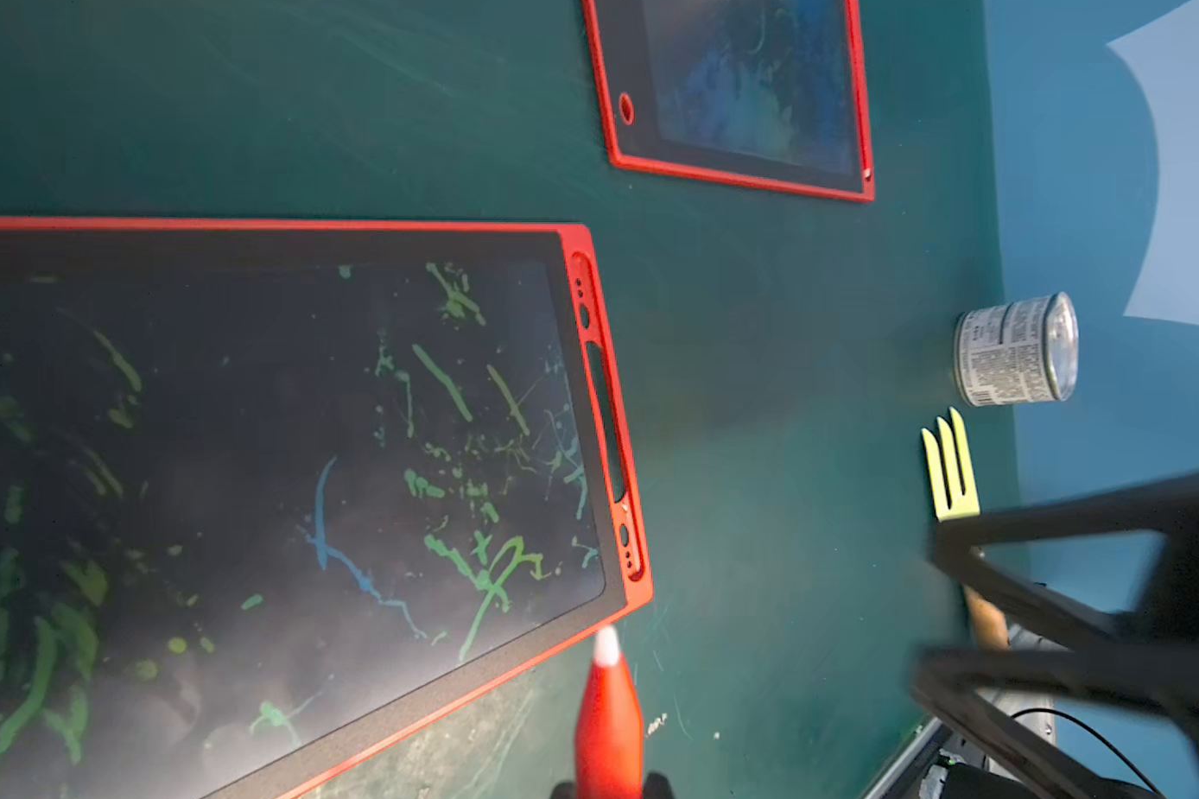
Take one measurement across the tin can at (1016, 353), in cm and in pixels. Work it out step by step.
Real size: about 6.8 cm
Edge pixels: (1013, 303), (1020, 402)
Apparent size = sqrt((1020 - 1013)^2 + (402 - 303)^2) = 99 px
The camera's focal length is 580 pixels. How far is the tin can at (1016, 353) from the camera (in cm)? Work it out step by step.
Distance = focal length * real size / apparent size = 580 * 6.8 / 99 = 39.8 cm
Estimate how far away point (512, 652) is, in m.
0.20
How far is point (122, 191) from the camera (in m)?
0.14
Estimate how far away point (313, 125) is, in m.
0.16
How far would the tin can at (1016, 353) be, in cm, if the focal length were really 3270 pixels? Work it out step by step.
Distance = focal length * real size / apparent size = 3270 * 6.8 / 99 = 224.6 cm
